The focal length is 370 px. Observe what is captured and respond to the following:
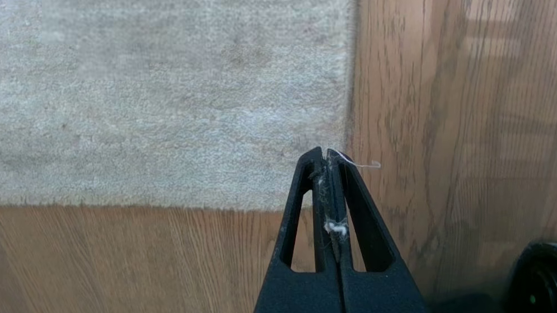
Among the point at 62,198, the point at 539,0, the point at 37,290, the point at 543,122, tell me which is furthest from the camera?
the point at 37,290

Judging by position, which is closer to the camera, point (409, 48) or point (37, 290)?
point (409, 48)

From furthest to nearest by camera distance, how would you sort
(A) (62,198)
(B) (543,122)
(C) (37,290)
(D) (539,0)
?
(C) (37,290) > (A) (62,198) > (B) (543,122) > (D) (539,0)

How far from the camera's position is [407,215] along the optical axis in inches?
18.83

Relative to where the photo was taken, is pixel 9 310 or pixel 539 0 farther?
pixel 9 310

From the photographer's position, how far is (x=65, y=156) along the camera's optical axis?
475 mm

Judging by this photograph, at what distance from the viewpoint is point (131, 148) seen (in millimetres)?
459

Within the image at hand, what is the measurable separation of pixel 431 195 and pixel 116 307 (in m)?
0.517

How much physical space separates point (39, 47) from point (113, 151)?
0.452ft

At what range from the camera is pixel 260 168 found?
1.456ft

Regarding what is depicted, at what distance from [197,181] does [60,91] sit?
0.191m

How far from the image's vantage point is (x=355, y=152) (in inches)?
17.83

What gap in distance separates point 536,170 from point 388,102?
213 mm

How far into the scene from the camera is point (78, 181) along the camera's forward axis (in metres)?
0.486

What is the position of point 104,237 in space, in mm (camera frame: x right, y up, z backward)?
(-254, -119, -530)

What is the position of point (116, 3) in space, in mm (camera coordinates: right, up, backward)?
(-171, 161, -399)

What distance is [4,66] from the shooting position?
17.19 inches

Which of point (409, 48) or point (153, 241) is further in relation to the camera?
point (153, 241)

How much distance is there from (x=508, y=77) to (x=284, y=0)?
0.871 feet

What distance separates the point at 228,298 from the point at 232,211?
0.516 ft

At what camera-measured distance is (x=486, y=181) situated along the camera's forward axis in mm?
452

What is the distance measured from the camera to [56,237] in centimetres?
54.0

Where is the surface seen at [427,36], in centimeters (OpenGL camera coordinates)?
(16.3, 13.1, -39.6)
